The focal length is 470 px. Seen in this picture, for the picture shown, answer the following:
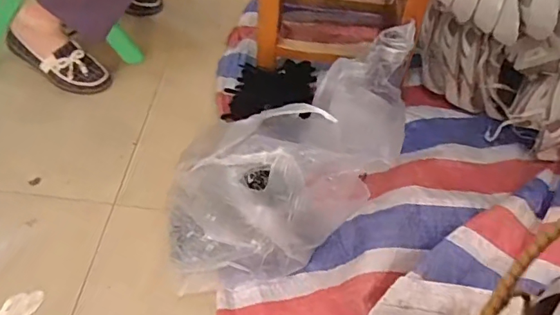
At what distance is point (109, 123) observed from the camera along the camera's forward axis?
96.4cm

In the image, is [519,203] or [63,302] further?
[519,203]

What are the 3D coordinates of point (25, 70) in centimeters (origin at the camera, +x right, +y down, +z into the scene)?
(-58.4, -20.0, 108.6)

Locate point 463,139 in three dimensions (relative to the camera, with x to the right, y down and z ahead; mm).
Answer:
(379, -37, 981)

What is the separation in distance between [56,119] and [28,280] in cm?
37.7

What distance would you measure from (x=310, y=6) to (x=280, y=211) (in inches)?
25.86

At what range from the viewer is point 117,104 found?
1000 millimetres

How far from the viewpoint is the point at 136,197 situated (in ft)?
2.754

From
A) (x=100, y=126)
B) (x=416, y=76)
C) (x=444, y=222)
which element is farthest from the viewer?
(x=416, y=76)

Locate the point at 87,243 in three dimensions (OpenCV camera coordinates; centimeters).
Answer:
(-32.0, 14.3, 78.9)

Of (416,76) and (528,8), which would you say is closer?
(528,8)

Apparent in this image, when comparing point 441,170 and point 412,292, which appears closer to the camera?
point 412,292

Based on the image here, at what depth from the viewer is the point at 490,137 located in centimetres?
98.4

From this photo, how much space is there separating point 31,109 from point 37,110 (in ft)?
0.050

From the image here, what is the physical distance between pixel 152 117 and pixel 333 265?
467 millimetres

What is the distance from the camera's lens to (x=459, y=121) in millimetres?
1012

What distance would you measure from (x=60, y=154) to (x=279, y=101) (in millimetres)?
443

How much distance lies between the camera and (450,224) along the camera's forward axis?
2.738 ft

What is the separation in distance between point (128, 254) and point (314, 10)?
29.04 inches

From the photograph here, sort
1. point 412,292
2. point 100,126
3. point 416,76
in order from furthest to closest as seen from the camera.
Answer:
point 416,76
point 100,126
point 412,292

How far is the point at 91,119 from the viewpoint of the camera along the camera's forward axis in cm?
98.0

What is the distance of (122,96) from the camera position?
1.017 meters

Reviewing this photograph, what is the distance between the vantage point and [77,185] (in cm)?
85.3
